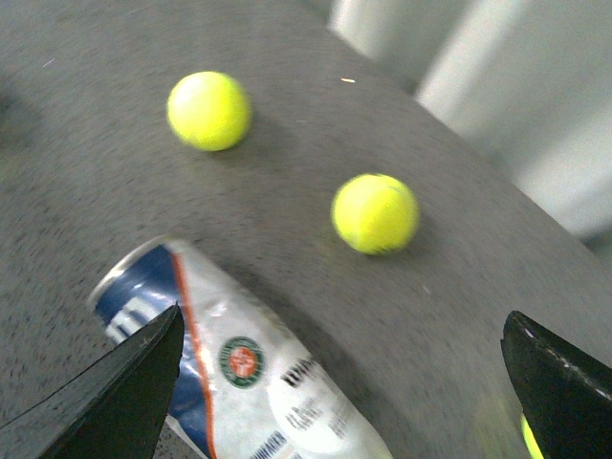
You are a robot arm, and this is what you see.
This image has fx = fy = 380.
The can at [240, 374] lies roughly 5.1 in from the fingertips.
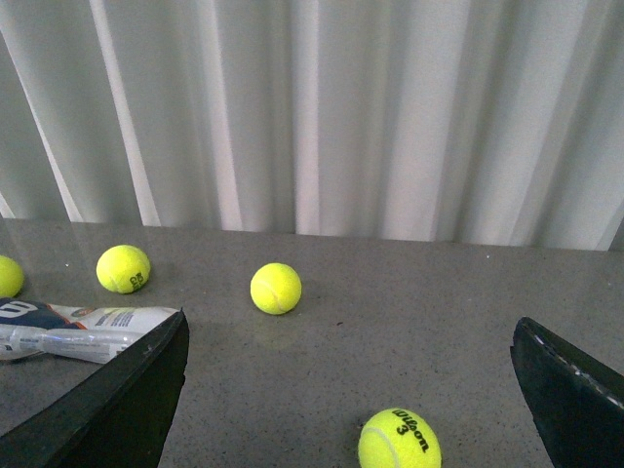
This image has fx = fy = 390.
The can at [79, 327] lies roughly 15.3 in from the fingertips.
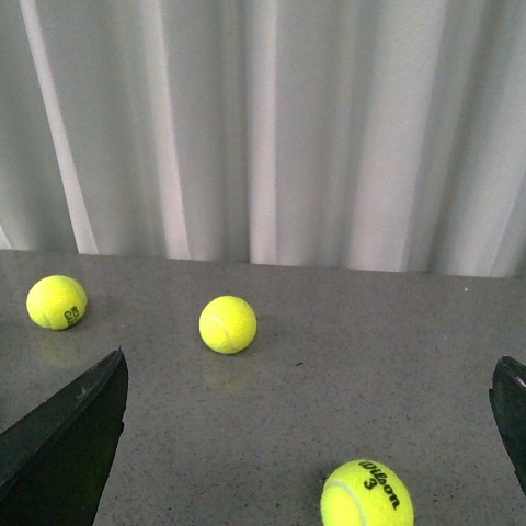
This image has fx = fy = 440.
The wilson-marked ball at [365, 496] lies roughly 9.9 in from the fingertips.
